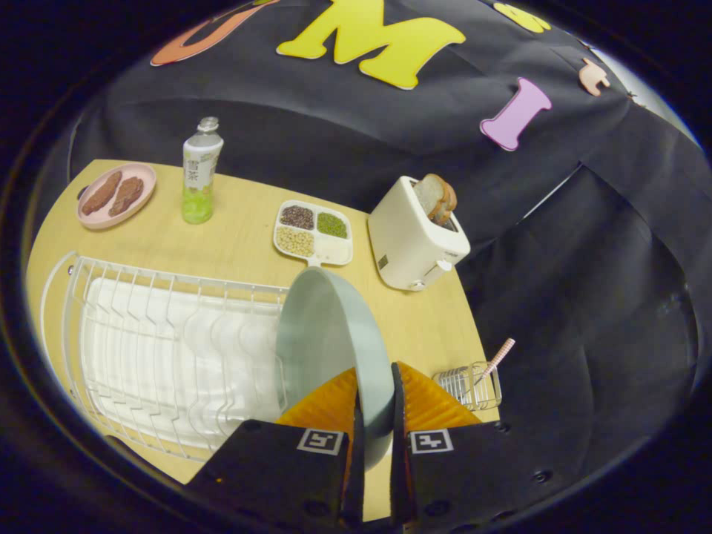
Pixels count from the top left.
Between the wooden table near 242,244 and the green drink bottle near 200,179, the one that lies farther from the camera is the wooden table.
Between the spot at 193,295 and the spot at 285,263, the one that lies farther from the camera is the spot at 285,263.
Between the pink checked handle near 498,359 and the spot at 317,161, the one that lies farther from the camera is the spot at 317,161.
